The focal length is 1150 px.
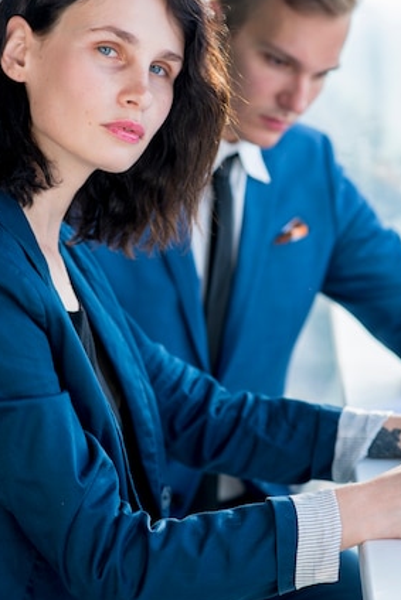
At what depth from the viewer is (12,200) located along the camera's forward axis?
1.15 meters

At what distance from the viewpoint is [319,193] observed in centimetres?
197

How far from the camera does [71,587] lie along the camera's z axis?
1012mm

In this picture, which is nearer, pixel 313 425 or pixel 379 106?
pixel 313 425

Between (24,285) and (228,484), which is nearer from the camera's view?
(24,285)

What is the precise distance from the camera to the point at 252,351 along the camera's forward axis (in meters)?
1.92

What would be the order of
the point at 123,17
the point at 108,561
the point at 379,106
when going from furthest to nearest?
the point at 379,106, the point at 123,17, the point at 108,561

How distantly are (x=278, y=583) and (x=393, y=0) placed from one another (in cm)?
193

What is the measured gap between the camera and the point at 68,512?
995 millimetres

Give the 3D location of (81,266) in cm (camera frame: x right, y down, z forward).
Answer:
(-14, -4, 137)

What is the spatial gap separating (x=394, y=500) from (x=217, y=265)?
85 cm

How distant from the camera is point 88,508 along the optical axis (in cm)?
100

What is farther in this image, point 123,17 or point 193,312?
point 193,312

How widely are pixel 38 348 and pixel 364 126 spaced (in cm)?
186

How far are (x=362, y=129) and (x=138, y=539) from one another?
6.24 ft

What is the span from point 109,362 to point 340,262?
0.77m

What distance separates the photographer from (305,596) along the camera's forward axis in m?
1.56

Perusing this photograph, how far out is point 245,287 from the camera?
74.0 inches

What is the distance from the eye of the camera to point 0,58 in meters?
1.23

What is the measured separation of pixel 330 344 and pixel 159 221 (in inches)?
54.3

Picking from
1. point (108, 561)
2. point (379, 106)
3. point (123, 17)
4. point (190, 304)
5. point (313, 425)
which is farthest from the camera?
point (379, 106)

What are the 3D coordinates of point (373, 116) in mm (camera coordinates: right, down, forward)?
(415, -440, 2741)

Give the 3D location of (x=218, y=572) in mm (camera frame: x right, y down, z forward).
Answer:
(16, 238, 998)
